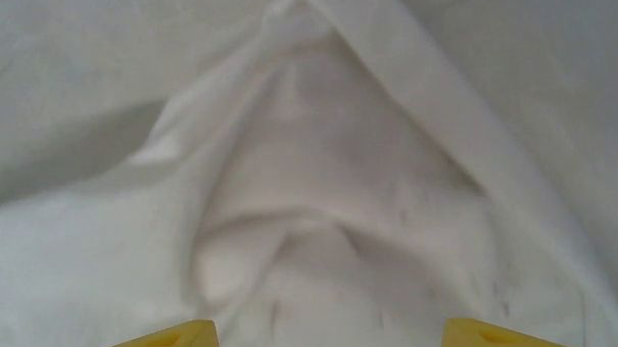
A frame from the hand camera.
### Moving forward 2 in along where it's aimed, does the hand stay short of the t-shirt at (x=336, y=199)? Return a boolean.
true

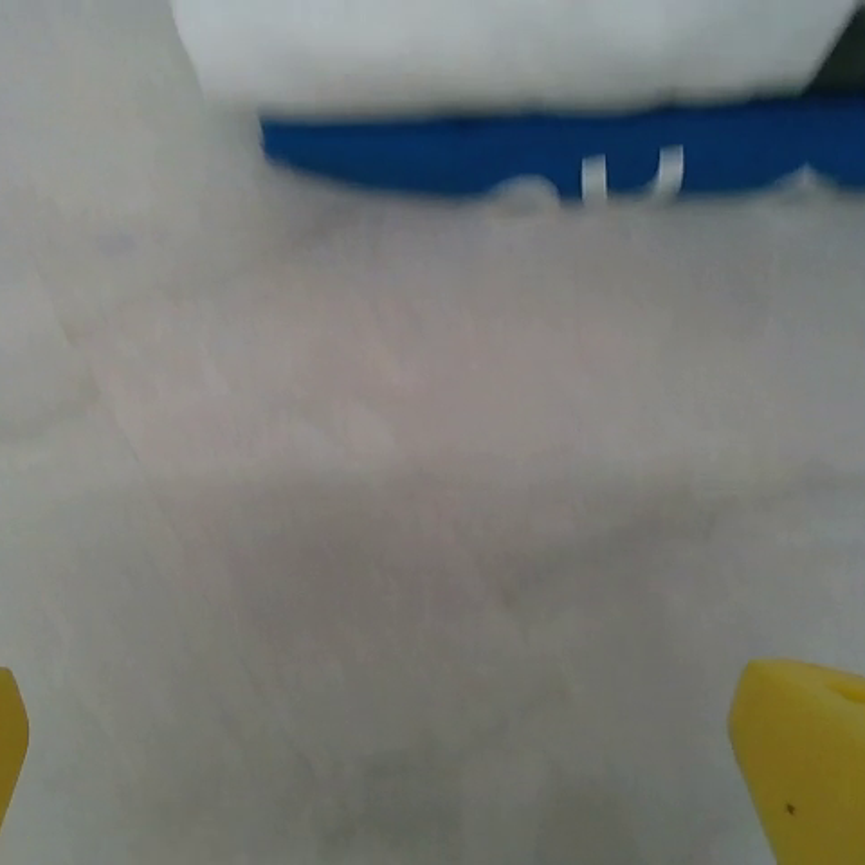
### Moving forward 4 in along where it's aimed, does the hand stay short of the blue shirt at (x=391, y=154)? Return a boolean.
true

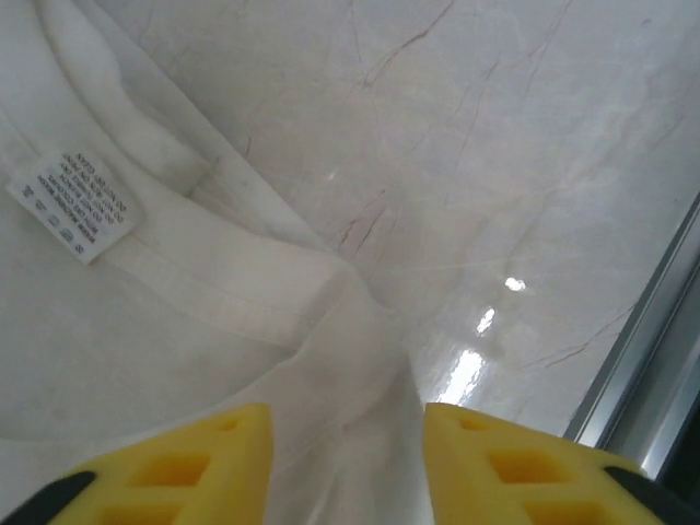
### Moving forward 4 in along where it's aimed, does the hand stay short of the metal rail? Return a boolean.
false

